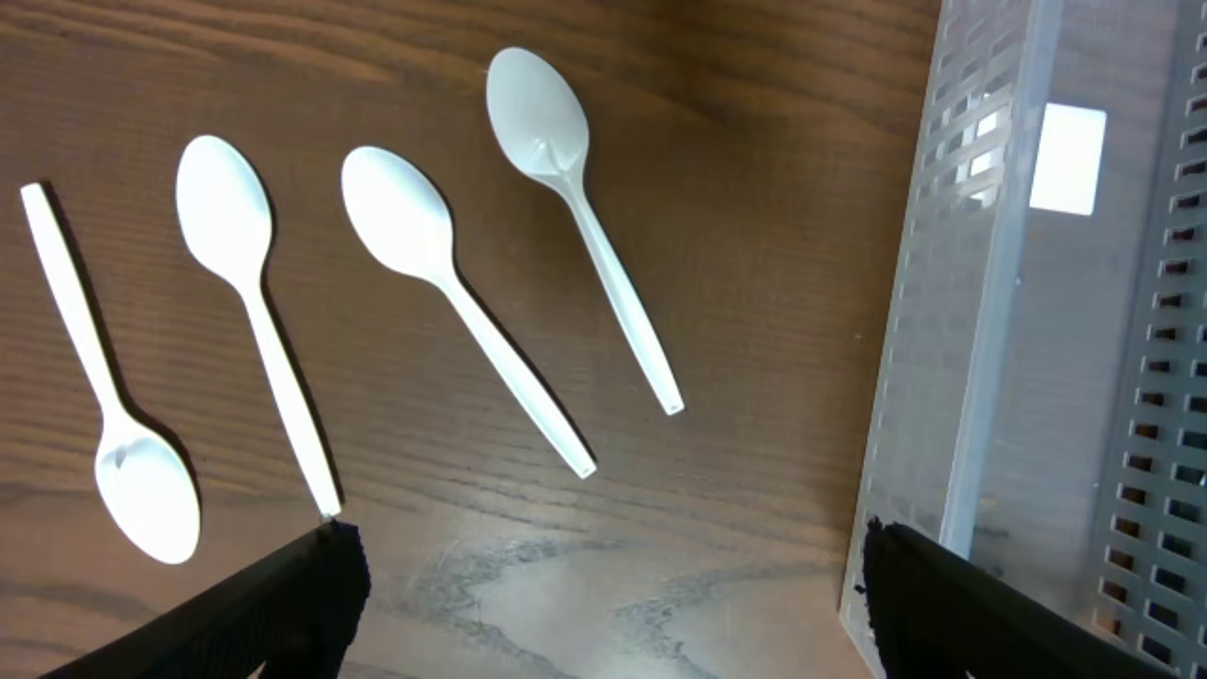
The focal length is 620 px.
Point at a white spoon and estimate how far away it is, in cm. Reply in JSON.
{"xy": [396, 206], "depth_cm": 25.6}
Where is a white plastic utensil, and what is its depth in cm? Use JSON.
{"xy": [223, 210], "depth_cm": 25.5}
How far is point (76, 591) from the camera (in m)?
0.26
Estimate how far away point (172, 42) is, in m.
0.25
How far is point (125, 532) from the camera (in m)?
0.26
